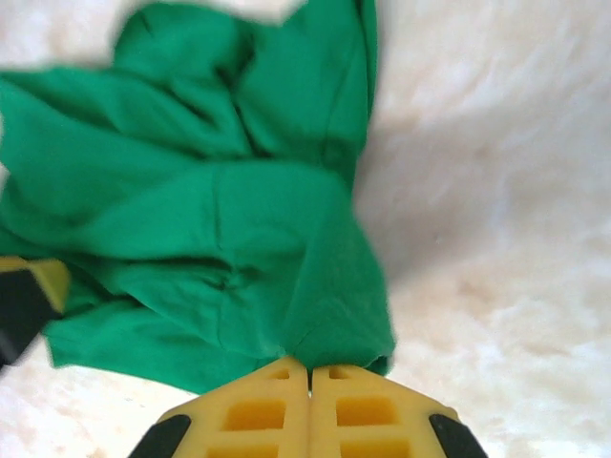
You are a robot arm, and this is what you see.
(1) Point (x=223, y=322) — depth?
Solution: I'd estimate 9.7 in.
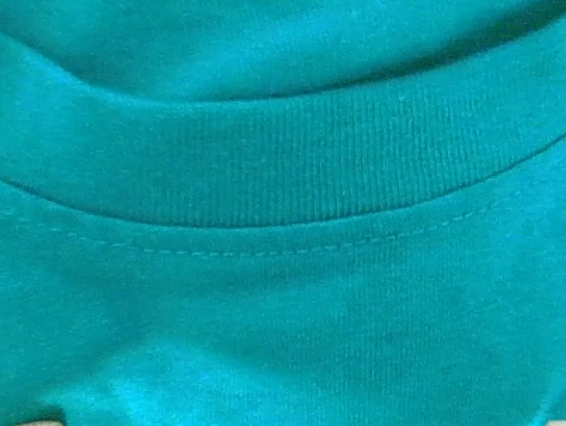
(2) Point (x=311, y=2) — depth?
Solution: I'd estimate 3.7 in.
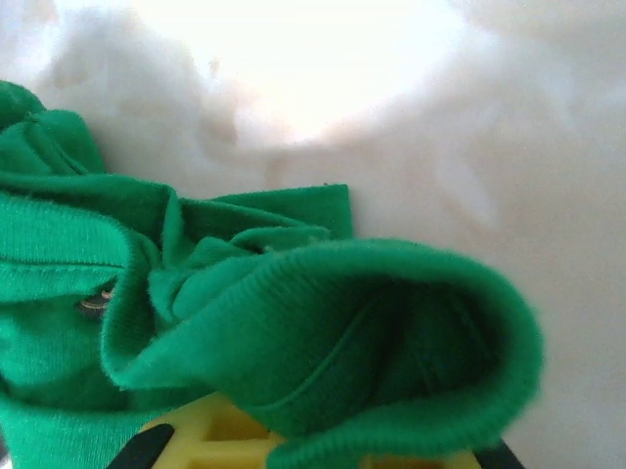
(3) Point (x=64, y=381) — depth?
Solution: I'd estimate 3.4 in.
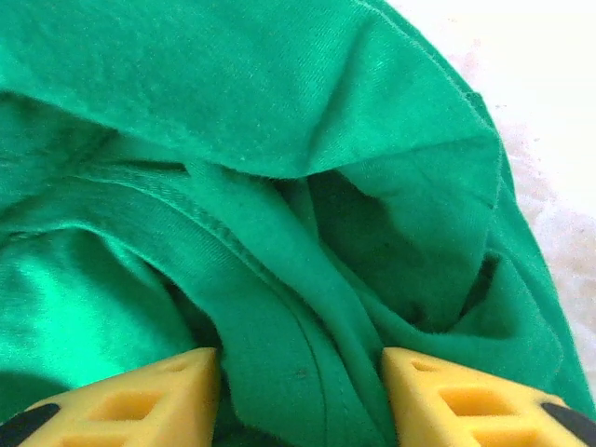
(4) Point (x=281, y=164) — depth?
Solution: I'd estimate 3.1 in.
